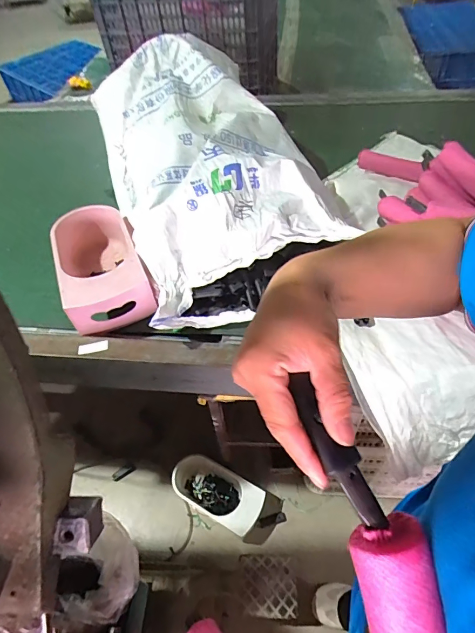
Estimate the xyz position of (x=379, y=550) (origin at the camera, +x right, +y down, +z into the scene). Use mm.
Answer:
(79, 131, 217)

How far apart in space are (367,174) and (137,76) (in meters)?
0.636

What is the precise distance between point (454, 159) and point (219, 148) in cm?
46.8

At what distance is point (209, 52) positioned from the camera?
3.260ft

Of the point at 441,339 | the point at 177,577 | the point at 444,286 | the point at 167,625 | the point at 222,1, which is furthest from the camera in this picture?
the point at 222,1

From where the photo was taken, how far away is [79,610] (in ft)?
1.399

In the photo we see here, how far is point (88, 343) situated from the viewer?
0.691 metres

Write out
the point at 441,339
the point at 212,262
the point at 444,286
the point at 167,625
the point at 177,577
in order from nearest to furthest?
the point at 444,286 → the point at 441,339 → the point at 212,262 → the point at 167,625 → the point at 177,577

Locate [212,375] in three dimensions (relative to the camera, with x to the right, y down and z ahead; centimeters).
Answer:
(-4.1, 10.0, 65.9)

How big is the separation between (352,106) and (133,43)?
87.1 centimetres

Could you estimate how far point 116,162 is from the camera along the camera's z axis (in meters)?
0.966

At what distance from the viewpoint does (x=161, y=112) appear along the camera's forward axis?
89.9cm

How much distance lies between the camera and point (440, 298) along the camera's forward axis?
34.9 cm

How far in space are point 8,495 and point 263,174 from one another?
2.254 ft

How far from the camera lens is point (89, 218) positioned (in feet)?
2.782

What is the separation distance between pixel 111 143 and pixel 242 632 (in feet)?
4.365

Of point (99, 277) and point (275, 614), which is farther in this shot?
point (275, 614)

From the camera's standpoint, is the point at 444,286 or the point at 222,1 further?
the point at 222,1

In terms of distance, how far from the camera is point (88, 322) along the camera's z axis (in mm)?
676

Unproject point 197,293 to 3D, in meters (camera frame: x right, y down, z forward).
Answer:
(-0.070, -0.040, 0.686)

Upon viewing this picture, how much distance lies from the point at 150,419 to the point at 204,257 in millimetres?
979

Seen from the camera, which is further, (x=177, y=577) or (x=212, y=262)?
(x=177, y=577)

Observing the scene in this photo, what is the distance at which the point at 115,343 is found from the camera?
0.687 meters
